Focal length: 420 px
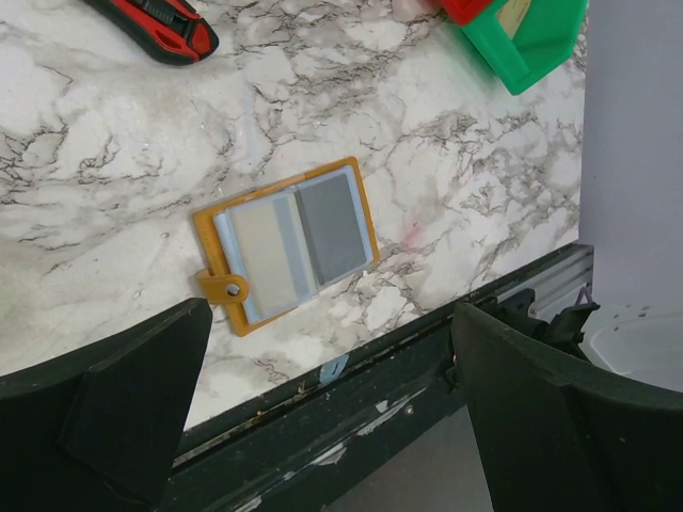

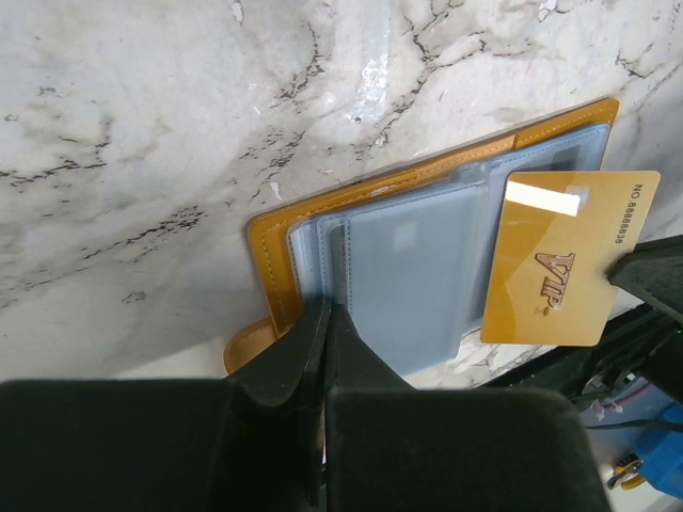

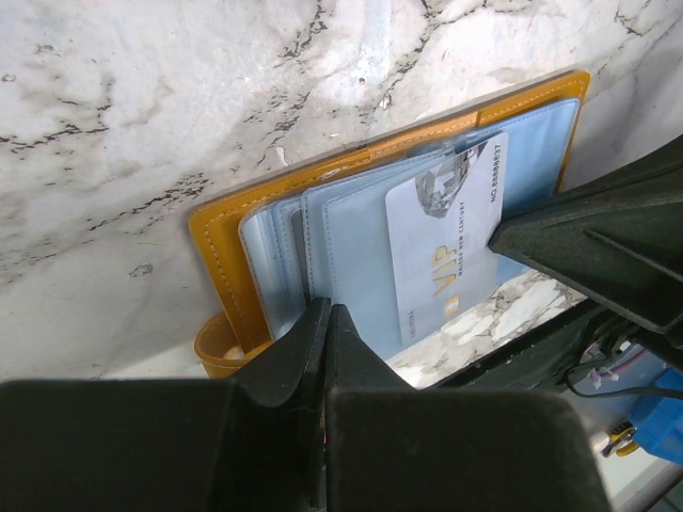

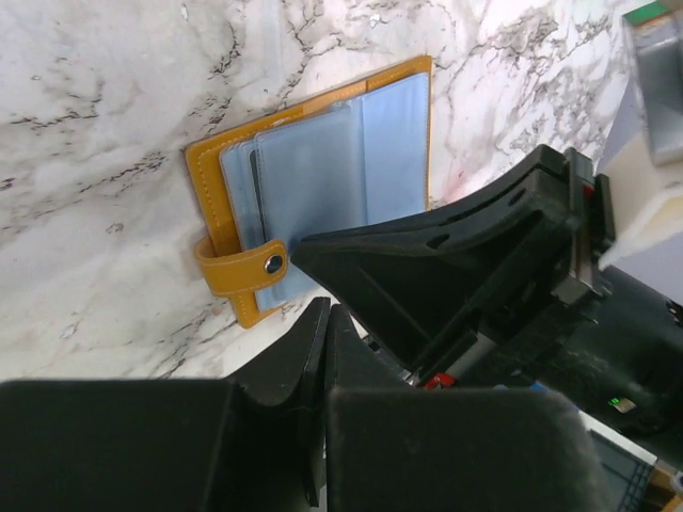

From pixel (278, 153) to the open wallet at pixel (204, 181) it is 0.034 metres.
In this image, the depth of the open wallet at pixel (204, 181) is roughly 0.168 metres.
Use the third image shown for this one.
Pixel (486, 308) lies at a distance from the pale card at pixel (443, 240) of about 0.097 metres.
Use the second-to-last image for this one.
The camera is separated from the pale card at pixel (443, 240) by 0.161 metres.
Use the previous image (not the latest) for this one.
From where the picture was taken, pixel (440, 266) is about 0.169 metres away.
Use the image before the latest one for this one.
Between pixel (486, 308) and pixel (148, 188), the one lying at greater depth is pixel (486, 308).
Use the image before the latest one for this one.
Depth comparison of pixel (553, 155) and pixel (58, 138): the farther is pixel (553, 155).
